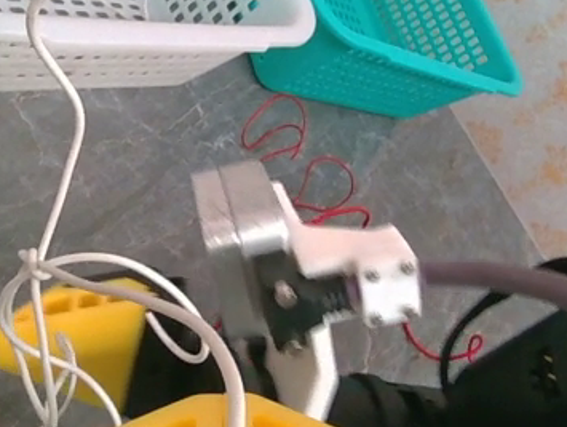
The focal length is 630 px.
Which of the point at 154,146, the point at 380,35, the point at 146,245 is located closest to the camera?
the point at 146,245

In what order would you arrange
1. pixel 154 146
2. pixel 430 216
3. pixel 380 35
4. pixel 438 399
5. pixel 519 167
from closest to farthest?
pixel 438 399 → pixel 154 146 → pixel 430 216 → pixel 380 35 → pixel 519 167

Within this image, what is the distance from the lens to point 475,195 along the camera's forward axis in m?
0.661

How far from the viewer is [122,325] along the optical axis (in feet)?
0.764

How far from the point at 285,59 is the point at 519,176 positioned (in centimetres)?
41.5

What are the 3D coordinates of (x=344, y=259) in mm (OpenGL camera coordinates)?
(15, -12, -164)

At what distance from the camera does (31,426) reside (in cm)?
28.5

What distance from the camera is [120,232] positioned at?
36.4cm

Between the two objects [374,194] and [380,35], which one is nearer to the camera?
[374,194]

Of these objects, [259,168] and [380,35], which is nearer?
[259,168]

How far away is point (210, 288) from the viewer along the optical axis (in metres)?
0.387

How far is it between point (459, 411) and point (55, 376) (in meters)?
0.146

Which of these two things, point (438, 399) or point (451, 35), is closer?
point (438, 399)

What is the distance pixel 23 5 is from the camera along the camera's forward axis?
0.381 meters

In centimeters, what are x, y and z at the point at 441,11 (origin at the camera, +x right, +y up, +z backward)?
(15.5, 19.9, -63.3)

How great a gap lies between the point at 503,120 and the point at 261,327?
2.228 ft

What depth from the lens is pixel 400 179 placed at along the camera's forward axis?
584 millimetres

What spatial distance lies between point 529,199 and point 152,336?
64.1cm

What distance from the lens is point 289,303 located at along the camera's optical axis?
0.541 feet

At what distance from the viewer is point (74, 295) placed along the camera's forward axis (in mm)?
234

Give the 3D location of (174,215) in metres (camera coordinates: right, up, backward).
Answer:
(-0.070, -0.001, -0.396)

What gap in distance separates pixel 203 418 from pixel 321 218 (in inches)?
16.02

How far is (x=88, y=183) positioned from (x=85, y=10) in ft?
0.436
